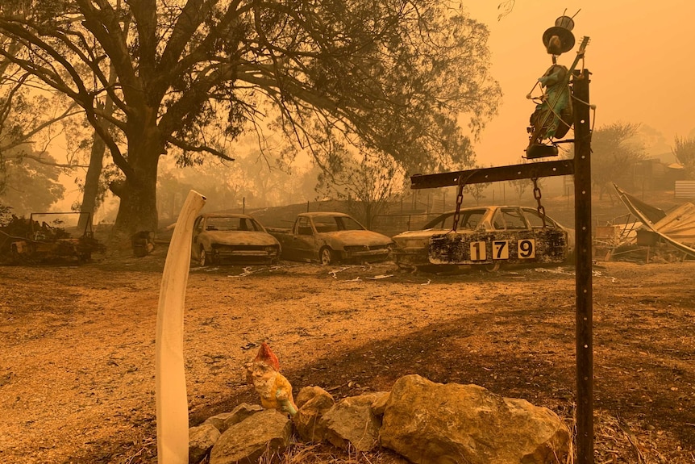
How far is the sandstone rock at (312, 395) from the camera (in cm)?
363.7
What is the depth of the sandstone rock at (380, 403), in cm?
315.8
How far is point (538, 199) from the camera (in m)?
2.52
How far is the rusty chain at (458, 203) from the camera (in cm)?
264.3
